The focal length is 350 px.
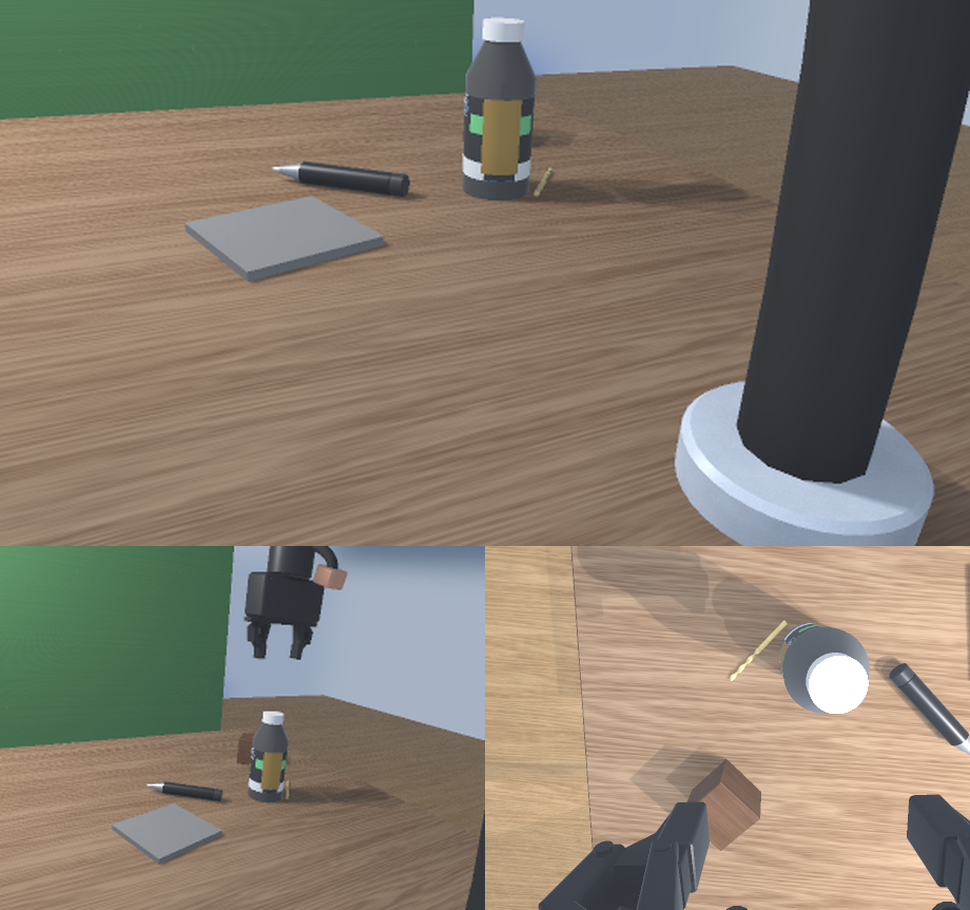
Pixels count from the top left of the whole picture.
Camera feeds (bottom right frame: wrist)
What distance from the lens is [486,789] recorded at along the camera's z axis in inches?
55.63

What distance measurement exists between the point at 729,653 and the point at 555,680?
1.107 meters

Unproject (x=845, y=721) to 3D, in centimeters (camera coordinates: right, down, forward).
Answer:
(10.6, -0.6, 31.0)

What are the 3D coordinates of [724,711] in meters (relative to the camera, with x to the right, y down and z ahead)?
(-0.002, -0.015, 0.320)

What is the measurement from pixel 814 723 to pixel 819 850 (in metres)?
0.135

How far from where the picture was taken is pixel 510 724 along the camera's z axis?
1.314 meters

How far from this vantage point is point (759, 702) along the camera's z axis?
1.028 feet

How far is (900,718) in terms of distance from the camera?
0.303 m

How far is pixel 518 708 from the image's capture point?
4.236 feet

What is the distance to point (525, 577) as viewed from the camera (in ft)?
3.741

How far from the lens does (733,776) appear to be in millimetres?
317

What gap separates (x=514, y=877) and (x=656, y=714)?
1.570 meters

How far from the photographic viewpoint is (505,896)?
5.167 ft
